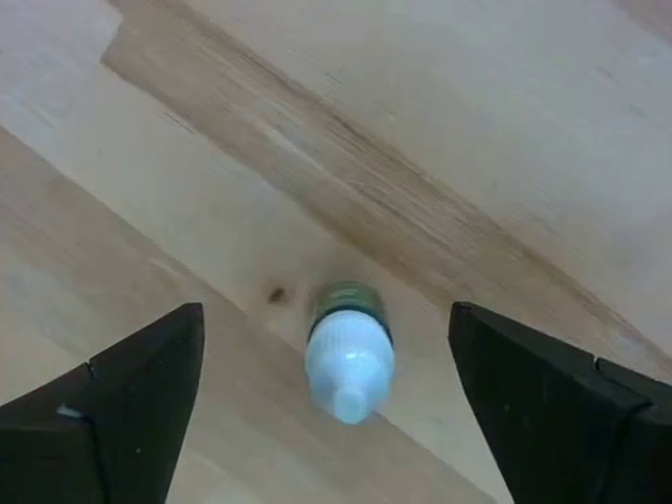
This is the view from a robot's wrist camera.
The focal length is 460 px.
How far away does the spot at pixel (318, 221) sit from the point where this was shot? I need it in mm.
It's 118 mm away.
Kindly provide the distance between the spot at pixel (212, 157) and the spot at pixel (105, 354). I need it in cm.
About 5.9 cm, straight-line.
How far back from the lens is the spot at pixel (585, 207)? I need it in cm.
It's roughly 11.5 cm from the lens.
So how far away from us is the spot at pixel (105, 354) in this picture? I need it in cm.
Roughly 7.4 cm from the viewpoint.
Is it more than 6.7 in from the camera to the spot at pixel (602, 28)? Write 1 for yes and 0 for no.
0
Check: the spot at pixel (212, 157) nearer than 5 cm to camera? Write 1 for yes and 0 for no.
0
